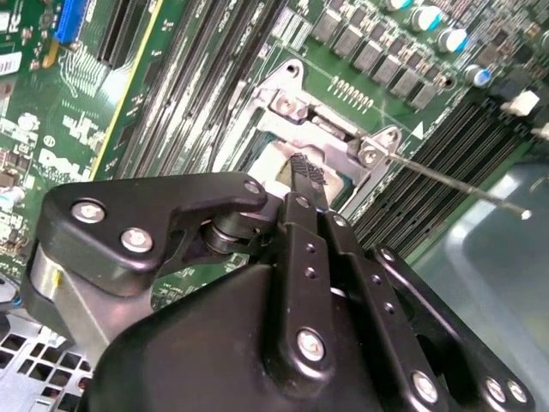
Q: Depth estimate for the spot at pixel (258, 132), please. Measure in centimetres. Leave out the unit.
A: 15.8
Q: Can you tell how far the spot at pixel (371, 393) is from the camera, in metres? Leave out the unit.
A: 0.068
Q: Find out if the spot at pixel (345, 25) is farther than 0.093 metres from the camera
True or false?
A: true
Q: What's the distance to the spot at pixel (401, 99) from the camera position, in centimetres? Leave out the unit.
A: 15.2
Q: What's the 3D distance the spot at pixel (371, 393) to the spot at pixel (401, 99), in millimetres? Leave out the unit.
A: 125
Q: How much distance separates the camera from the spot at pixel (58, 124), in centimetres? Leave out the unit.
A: 15.8
